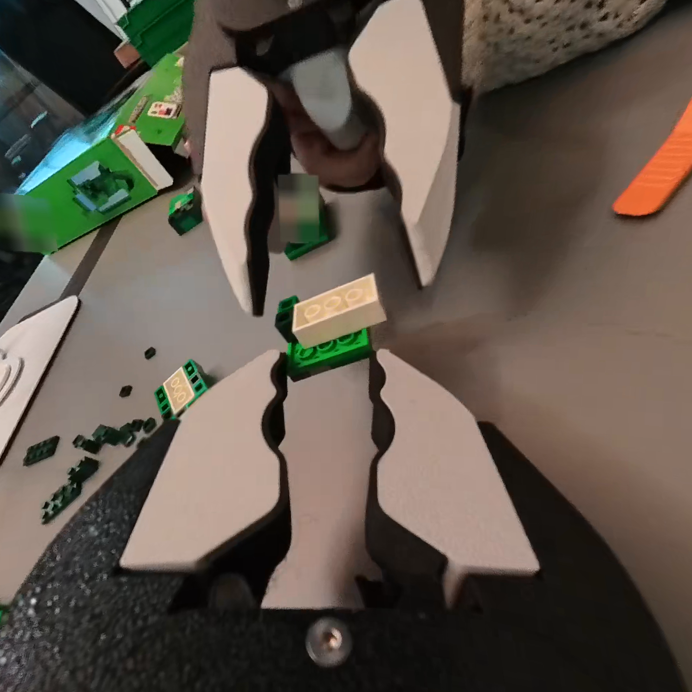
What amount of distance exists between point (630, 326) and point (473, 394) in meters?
0.060

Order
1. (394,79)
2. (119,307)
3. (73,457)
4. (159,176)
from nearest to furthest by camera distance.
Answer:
(394,79) → (73,457) → (119,307) → (159,176)

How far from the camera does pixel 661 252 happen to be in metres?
0.159

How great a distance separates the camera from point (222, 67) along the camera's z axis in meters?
0.152

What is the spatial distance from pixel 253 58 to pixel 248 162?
4.9 cm

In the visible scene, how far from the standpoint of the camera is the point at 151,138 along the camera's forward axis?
1.423ft

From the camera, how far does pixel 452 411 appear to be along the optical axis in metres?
0.098

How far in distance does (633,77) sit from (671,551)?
9.44 inches

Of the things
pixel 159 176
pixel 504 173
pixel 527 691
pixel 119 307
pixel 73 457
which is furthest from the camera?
pixel 159 176

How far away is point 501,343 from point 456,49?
0.337ft

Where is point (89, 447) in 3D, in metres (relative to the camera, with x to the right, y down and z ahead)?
(-0.174, 0.070, 0.237)

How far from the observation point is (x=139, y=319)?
1.059ft

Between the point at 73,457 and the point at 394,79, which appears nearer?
the point at 394,79

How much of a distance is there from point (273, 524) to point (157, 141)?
49.0 cm

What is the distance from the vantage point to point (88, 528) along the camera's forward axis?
0.062m

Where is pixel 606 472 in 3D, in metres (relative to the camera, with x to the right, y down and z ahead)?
(0.083, 0.042, 0.121)

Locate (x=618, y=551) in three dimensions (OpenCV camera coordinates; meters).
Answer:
(0.079, 0.061, 0.109)

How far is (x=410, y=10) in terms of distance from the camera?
5.22 inches

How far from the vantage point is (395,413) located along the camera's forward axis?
0.315ft

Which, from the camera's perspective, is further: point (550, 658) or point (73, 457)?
point (73, 457)

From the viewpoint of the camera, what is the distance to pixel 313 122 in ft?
0.622

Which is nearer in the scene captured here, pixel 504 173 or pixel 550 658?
pixel 550 658

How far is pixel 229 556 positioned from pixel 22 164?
13.315 feet
